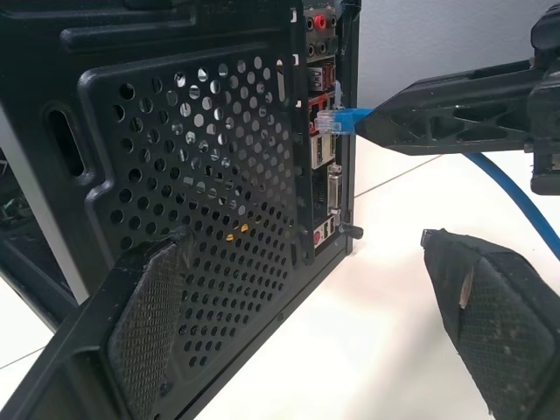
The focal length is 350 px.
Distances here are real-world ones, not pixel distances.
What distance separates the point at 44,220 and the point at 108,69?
0.051 m

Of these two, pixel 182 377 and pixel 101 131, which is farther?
pixel 182 377

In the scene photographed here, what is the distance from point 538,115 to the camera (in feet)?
0.340

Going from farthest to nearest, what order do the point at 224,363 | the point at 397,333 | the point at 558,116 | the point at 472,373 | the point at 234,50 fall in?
the point at 397,333, the point at 224,363, the point at 234,50, the point at 558,116, the point at 472,373

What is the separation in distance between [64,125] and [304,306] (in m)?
0.180

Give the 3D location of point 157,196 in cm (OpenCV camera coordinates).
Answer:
(-4.5, -0.6, 12.6)

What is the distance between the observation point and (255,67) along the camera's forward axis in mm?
151

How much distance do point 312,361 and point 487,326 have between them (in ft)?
0.480

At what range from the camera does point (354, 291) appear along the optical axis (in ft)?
0.805

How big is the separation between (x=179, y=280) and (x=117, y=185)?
0.044 meters

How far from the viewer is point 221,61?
0.447 ft

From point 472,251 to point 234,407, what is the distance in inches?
6.09

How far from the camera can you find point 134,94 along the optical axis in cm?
11.2

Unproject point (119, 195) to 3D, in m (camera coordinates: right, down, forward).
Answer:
(-0.055, -0.005, 0.117)

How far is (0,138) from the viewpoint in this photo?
3.71 inches

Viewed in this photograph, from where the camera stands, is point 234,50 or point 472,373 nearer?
point 472,373

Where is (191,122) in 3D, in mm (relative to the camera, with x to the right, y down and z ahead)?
(-34, -34, 131)

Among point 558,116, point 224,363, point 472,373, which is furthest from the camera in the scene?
point 224,363

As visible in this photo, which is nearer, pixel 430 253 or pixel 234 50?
pixel 430 253

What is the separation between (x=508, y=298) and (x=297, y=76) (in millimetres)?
142

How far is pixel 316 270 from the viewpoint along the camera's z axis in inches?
9.60

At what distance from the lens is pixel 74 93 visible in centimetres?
9.9

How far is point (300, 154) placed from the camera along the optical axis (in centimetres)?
19.1
